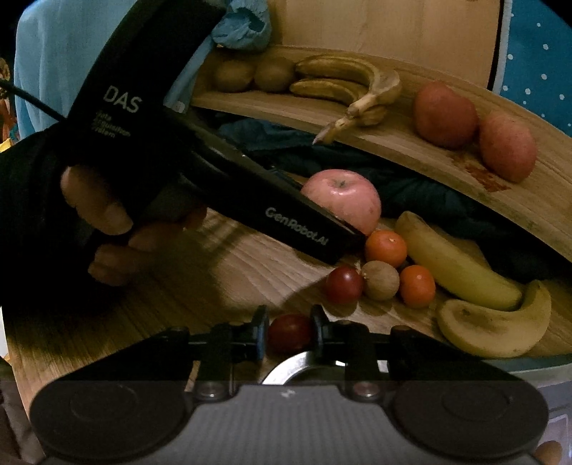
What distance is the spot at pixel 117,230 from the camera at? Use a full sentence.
From where the picture was taken, the spot at pixel 117,230 is about 10.0 cm away.
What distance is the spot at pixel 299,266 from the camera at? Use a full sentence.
From where the picture was taken, the spot at pixel 299,266 is about 20.1 cm away.
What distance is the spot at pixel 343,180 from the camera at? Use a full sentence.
From where the picture was taken, the spot at pixel 343,180 is about 18.9 cm away.
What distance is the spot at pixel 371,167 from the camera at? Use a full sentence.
From where the picture was taken, the spot at pixel 371,167 is about 23.1 cm away.
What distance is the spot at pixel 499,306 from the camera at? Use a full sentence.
From where the picture was taken, the spot at pixel 499,306 is about 14.5 cm away.
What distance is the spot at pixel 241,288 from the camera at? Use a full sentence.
From where the picture was taken, the spot at pixel 241,288 is about 18.6 cm away.
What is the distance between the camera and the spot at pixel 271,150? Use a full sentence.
The depth of the spot at pixel 271,150 is 27.8 cm.
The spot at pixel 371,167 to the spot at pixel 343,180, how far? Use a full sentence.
Between the spot at pixel 371,167 and the spot at pixel 343,180, the distance is 6.2 cm.
